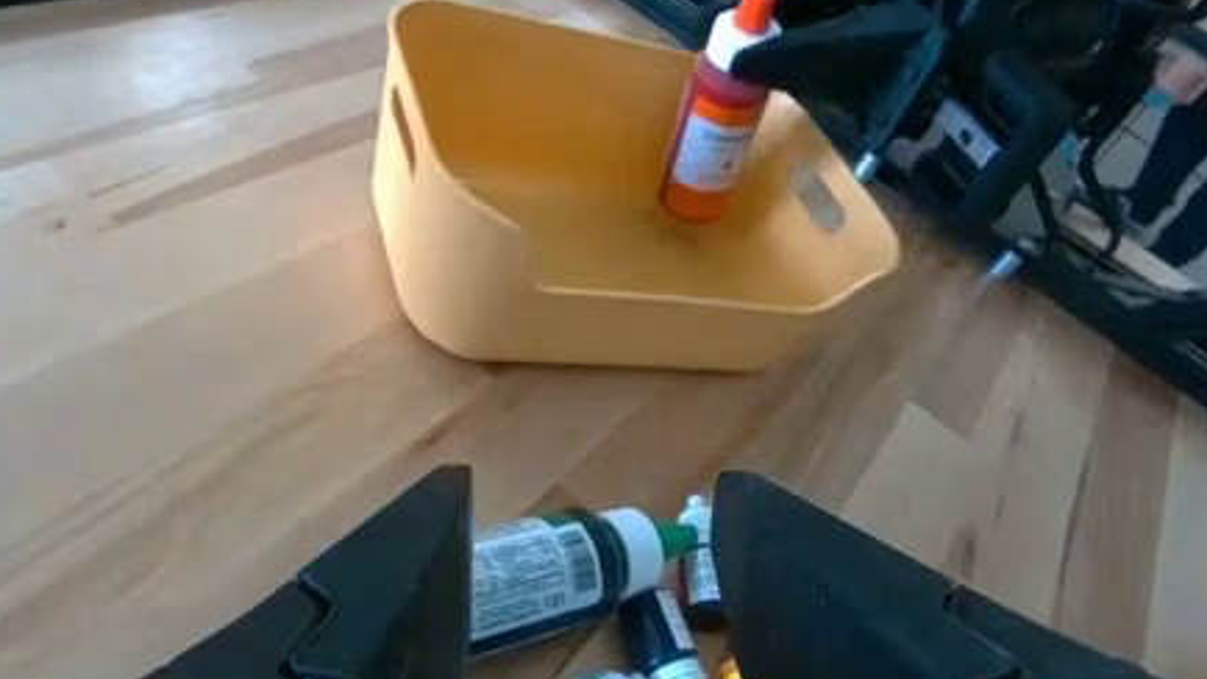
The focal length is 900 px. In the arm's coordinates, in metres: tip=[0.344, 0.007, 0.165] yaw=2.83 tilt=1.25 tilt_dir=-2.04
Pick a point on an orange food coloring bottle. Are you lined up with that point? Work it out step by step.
Orange food coloring bottle: pixel (713, 115)
Spot straight below the gripper: below the picture
Offset right in the picture ~ 0.102 m
Offset up in the picture ~ 0.297 m
Picture right, in the arm's axes = (cos(yaw), sin(yaw)) = (cos(2.83), sin(2.83)) = (-0.952, 0.307)
Picture up, in the arm's axes = (-sin(yaw), cos(yaw)) = (-0.307, -0.952)
Move = offset right * picture right + offset up * picture up = 0.102 * (-0.952, 0.307) + 0.297 * (-0.307, -0.952) = (-0.188, -0.251) m
New position = tip + move = (0.344, 0.007) + (-0.188, -0.251) = (0.156, -0.244) m
Distance to move = sqrt((-0.188)**2 + (-0.251)**2) = 0.314 m
Lined up (within 0.02 m)? 0.314 >= 0.02, so no
